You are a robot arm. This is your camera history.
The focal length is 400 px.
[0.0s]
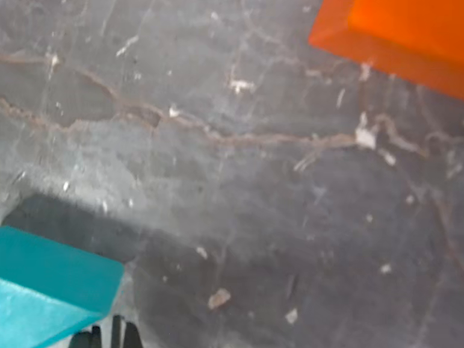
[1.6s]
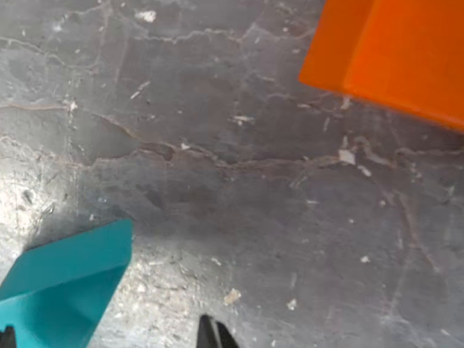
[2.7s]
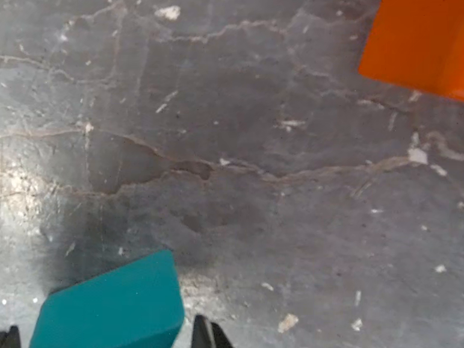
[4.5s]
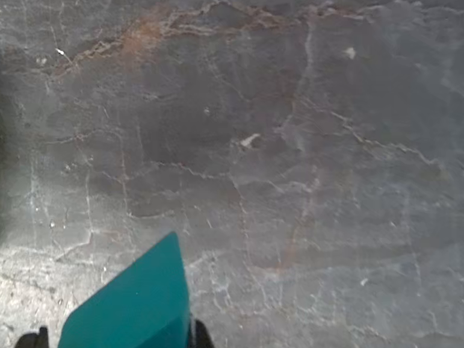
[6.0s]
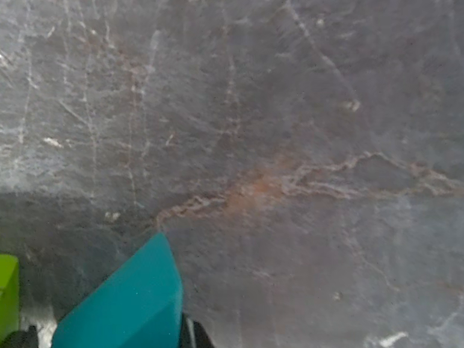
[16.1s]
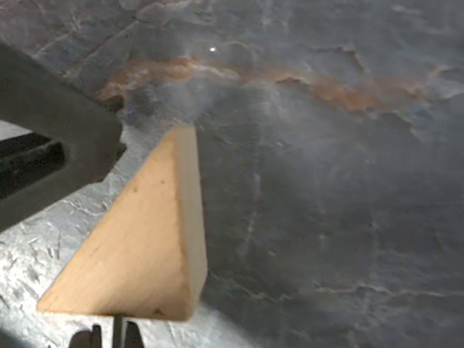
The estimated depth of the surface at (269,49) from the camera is 12 cm.
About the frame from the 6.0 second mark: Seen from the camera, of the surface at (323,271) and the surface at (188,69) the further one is the surface at (323,271).
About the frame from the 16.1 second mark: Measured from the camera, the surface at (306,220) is 12 cm away.
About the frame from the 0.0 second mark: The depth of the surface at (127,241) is 12 cm.
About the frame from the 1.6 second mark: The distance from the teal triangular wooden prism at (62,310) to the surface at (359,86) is 9 cm.
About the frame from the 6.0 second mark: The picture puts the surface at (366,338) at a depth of 14 cm.
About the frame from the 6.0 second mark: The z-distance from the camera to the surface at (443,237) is 14 cm.
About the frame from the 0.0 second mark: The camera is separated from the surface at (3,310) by 9 cm.
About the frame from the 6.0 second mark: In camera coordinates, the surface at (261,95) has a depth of 11 cm.
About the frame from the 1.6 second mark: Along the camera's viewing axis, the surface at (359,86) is 11 cm out.
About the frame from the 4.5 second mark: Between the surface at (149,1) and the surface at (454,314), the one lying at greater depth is the surface at (454,314).
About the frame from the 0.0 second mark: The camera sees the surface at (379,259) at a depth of 13 cm.
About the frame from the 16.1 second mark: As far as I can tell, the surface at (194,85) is 12 cm from the camera.
